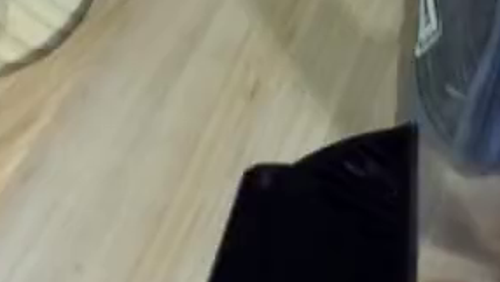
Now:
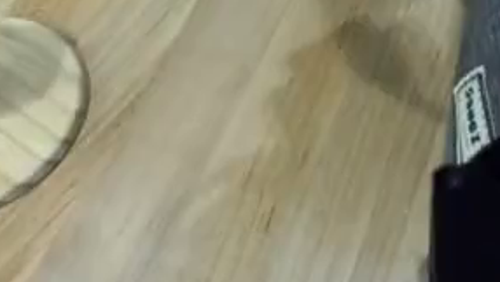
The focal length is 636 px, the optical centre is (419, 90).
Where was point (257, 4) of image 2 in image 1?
out of view
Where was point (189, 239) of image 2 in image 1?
[183, 102]
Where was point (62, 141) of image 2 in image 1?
[72, 14]
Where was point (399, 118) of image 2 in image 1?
[375, 9]
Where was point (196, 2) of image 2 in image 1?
out of view
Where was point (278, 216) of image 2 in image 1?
[262, 87]
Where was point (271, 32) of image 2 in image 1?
out of view
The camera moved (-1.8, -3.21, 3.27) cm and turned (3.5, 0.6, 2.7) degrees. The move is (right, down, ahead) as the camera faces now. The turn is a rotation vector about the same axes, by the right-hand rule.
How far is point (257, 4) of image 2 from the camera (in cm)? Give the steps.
In image 1: out of view, so can't triangulate
Depth ≈ 31.9 cm
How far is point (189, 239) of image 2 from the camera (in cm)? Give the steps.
In image 1: (183, 102)
Lens distortion: small
With the camera's turn undone = (183, 102) rotated by (-3.5, -0.6, -2.7) degrees = (176, 152)
Shift in y = 152 - 239 = -87 px
Pixels from centre = 152 - 90 = 62 px
Depth = (focal length × move down - pixels from centre × move ahead) / shift = (636 × (-3.21) - 62 × 3.27) / (-87) = (-2041.56 - 202.74) / (-87) = -2244.3 / (-87) = 25.8 cm
